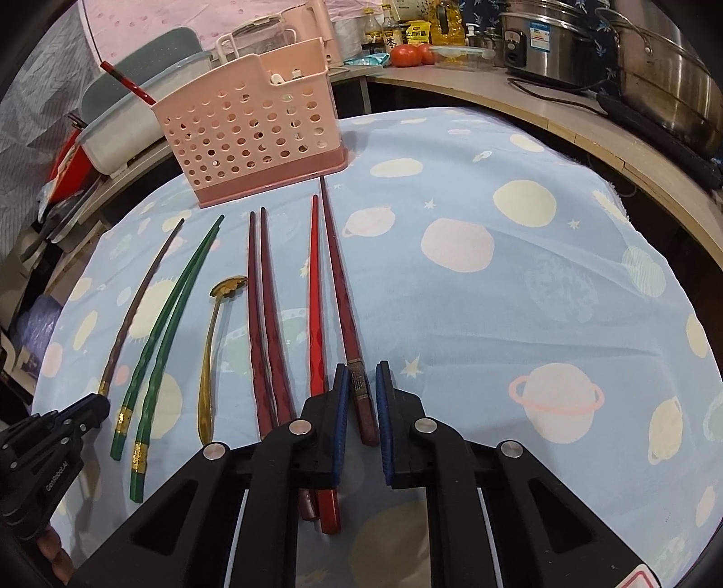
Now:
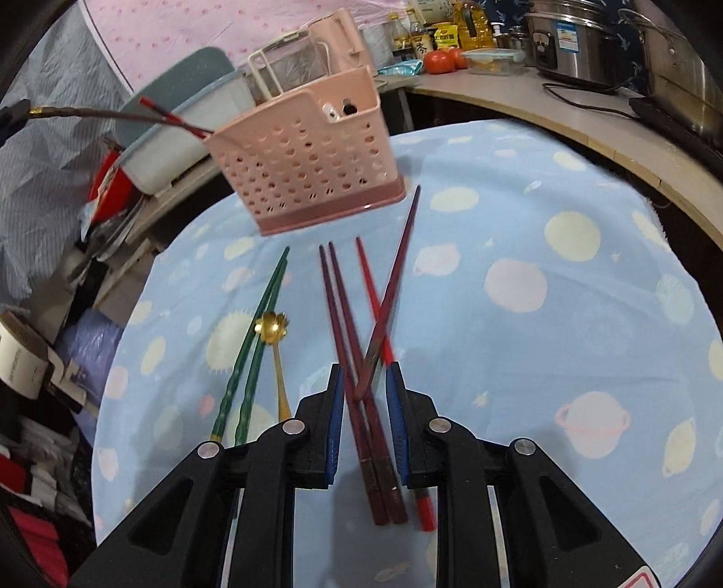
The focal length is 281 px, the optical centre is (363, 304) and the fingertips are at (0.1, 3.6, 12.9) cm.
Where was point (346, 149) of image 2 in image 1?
[287, 115]
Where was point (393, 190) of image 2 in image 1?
[334, 159]
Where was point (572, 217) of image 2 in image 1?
[525, 185]
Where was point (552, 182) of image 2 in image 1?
[505, 154]
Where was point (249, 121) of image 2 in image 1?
[194, 85]
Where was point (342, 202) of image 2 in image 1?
[280, 170]
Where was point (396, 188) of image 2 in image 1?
[338, 158]
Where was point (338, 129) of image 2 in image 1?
[280, 94]
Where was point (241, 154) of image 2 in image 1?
[185, 119]
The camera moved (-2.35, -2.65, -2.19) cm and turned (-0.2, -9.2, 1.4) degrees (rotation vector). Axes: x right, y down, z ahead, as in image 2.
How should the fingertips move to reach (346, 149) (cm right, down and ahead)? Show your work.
Match in image 1: (287, 115)
Lens distortion: too large to triangulate
Estimated depth ≈ 23.9 cm
Right of the camera ≈ -1.6 cm
Down from the camera ≈ -14.7 cm
From the fingertips = (right, down, depth) - fingertips = (-1.6, -14.7, 23.9) - (0.1, 3.6, 12.9) = (-1.7, -18.3, 11.0) cm
Between the fingers? no
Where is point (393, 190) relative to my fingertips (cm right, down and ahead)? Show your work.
Match in image 1: (334, 159)
Lens distortion: too large to triangulate
Estimated depth ≈ 27.8 cm
Right of the camera ≈ 3.1 cm
Down from the camera ≈ -12.0 cm
From the fingertips = (right, down, depth) - fingertips = (3.1, -12.0, 27.8) - (0.1, 3.6, 12.9) = (3.0, -15.6, 14.9) cm
Between the fingers? no
